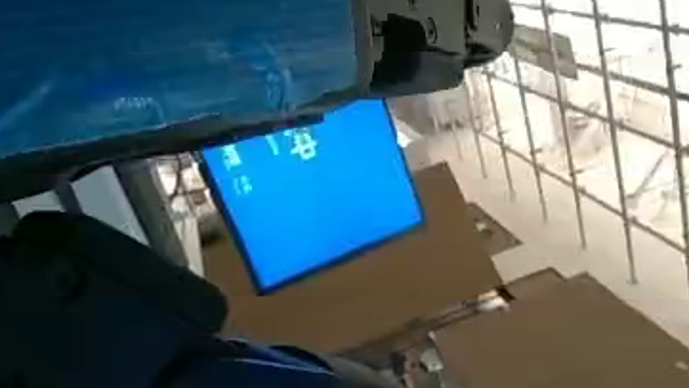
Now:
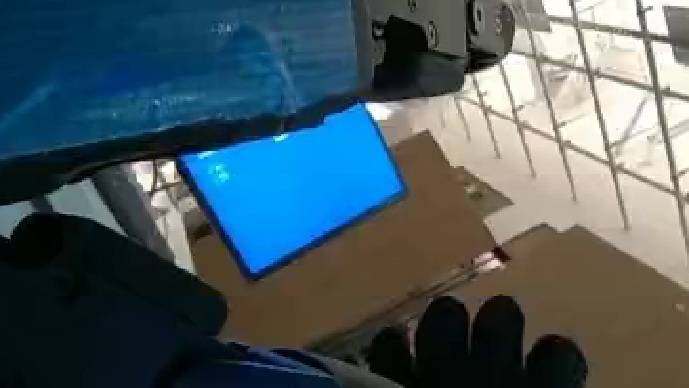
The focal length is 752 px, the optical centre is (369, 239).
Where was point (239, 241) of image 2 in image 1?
[255, 254]
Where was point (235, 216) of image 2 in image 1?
[254, 228]
